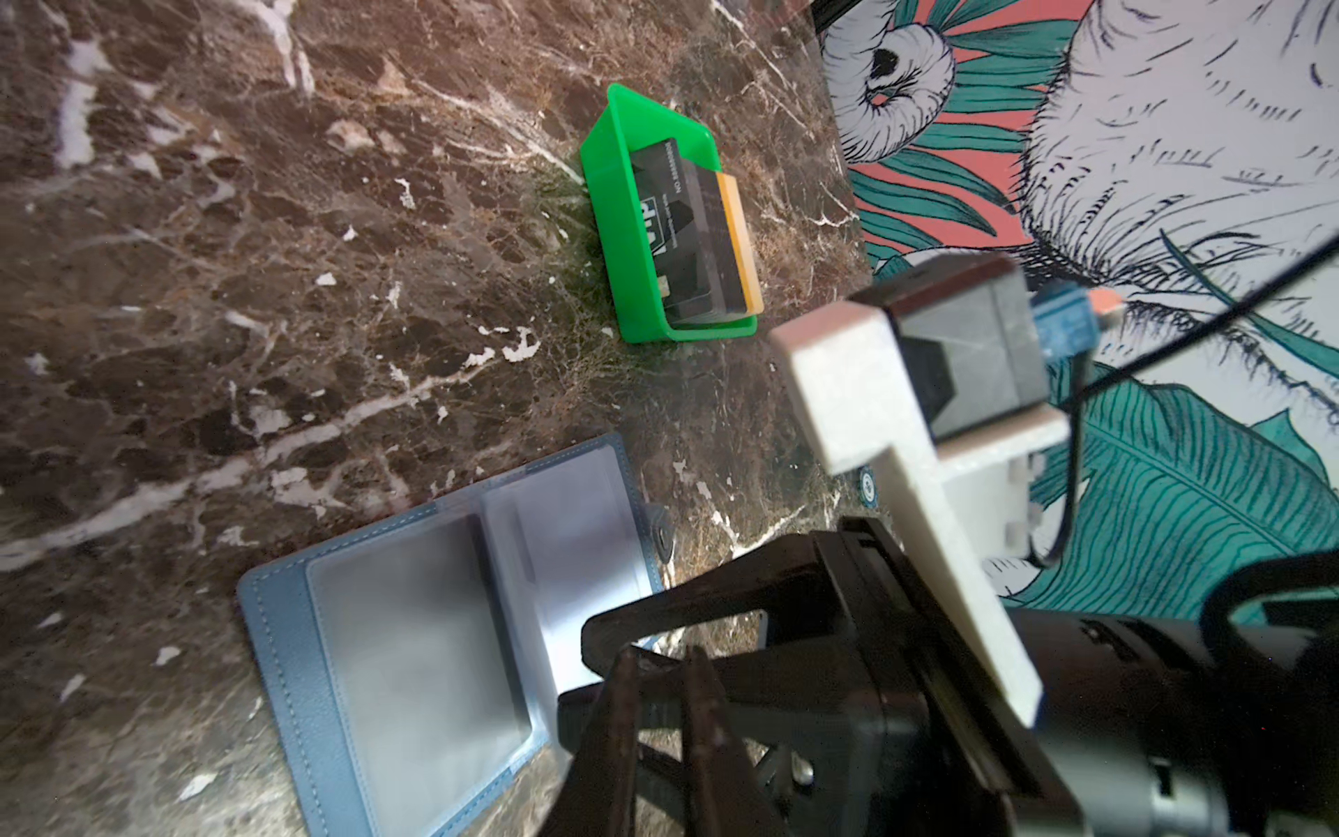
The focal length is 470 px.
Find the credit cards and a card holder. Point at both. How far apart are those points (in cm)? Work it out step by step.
Credit cards: at (689, 232), depth ≈ 26.1 cm
Card holder: at (434, 637), depth ≈ 16.6 cm
Difference in the image plane ≈ 19.2 cm
Depth difference = 26.1 − 16.6 = 9.5 cm
Total distance = √(difference in the image plane² + depth difference²) = √(19.2² + 9.5²) = 21.4 cm
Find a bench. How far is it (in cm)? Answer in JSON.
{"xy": [217, 290], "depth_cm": 14.8}
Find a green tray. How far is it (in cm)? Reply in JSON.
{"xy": [602, 217], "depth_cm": 26.5}
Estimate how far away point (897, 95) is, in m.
0.663
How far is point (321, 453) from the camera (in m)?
0.160
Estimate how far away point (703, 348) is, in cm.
32.6
